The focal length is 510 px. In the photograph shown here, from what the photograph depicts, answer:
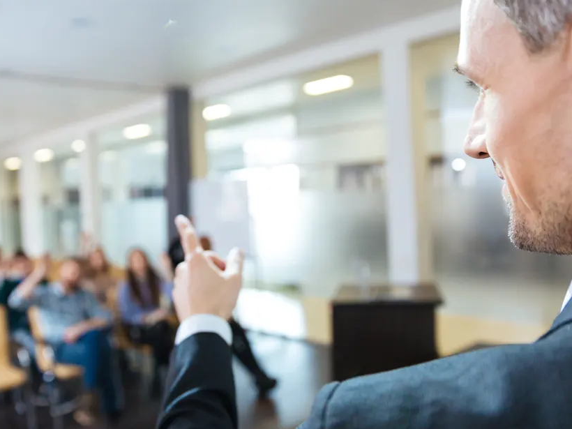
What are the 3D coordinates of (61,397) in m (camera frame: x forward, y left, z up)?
(3.29, 1.49, -1.22)

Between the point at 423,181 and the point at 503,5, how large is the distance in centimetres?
340

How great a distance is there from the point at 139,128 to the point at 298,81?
72.8 inches

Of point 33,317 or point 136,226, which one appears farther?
point 136,226

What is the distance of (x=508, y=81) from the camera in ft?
1.15

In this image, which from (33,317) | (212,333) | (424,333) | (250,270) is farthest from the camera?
(33,317)

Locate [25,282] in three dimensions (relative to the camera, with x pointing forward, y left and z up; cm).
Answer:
(333, 174, -45)

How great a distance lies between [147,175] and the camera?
454 cm

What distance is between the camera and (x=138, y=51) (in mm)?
3318

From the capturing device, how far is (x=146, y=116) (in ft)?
15.9

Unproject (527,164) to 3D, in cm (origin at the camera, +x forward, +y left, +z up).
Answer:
(34, -16, 3)

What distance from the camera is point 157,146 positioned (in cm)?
512

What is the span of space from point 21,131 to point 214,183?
392 cm

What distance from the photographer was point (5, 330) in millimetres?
2997

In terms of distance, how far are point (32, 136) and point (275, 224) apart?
17.6 ft

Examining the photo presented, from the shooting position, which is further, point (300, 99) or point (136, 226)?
point (136, 226)

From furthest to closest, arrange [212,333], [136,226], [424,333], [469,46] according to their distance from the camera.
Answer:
[136,226] > [424,333] > [212,333] > [469,46]

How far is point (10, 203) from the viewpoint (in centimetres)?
803

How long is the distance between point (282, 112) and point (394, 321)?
6.09ft

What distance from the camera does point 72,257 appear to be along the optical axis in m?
3.38

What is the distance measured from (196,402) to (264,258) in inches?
79.7

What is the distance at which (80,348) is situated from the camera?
290 centimetres

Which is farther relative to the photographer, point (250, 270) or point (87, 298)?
point (87, 298)
